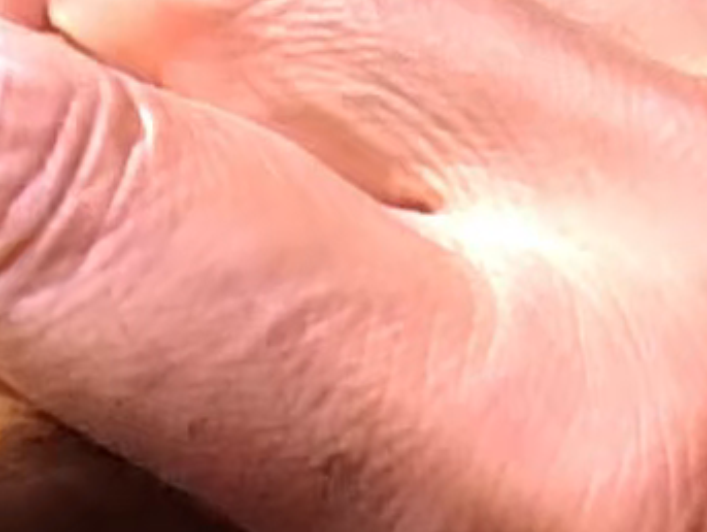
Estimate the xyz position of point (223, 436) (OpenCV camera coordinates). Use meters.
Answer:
(-0.008, 0.011, 0.100)

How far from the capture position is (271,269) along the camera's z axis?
3.99 inches

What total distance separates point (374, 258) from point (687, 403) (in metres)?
0.02

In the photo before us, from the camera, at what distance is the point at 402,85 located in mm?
120

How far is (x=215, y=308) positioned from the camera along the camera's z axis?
10.0 cm

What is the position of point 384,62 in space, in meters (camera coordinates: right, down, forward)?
(0.002, -0.016, 0.120)

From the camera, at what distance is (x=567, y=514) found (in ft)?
0.31

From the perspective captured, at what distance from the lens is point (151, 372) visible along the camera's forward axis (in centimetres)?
10.0

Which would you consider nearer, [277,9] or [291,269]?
[291,269]

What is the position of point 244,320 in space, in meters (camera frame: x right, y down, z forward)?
(-0.007, 0.003, 0.100)

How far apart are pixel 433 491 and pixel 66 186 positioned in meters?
0.03

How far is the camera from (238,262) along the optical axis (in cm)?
10.1

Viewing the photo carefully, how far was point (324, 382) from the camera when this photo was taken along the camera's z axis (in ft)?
0.33

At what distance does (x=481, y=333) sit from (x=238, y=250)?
0.65 inches

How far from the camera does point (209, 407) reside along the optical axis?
100mm

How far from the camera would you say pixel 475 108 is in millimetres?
117

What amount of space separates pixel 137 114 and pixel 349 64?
22 millimetres

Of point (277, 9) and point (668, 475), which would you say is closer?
point (668, 475)

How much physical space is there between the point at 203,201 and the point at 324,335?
0.041 ft

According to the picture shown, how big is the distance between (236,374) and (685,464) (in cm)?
2.8

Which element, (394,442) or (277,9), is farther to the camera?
(277,9)
